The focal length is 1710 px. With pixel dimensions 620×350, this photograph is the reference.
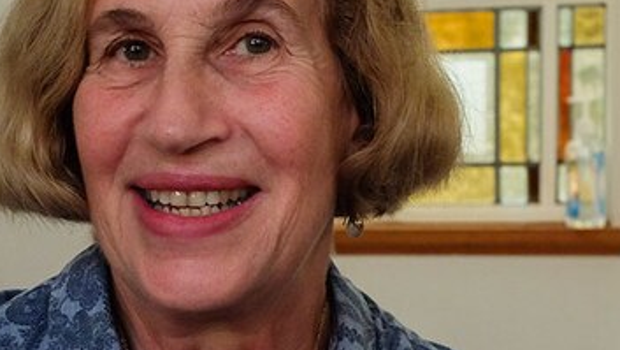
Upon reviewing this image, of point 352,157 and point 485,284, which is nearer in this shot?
point 352,157

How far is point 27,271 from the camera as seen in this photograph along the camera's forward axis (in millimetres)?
4158

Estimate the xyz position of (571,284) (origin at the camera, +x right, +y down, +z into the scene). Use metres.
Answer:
(0.57, 0.24, 3.71)

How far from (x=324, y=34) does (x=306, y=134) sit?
0.36 feet

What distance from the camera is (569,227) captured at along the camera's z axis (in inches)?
145

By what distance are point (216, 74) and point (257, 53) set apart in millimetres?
43

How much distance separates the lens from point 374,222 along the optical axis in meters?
3.87

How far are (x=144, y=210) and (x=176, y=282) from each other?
7 cm

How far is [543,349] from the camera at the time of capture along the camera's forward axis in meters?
3.73

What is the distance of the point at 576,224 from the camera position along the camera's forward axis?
12.2 feet

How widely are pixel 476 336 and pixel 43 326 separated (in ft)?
7.86

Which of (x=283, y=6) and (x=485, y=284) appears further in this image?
(x=485, y=284)

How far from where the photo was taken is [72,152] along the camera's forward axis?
152 centimetres

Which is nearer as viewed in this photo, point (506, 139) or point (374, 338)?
point (374, 338)

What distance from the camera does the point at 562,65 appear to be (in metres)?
3.92

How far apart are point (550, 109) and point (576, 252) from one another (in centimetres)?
39

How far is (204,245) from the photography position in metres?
1.39

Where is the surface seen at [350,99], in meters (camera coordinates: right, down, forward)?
(0.04, -0.07, 1.54)

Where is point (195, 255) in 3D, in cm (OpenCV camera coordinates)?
(-9, 7, 139)

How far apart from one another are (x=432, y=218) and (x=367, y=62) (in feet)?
8.17

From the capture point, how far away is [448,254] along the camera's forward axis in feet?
12.5
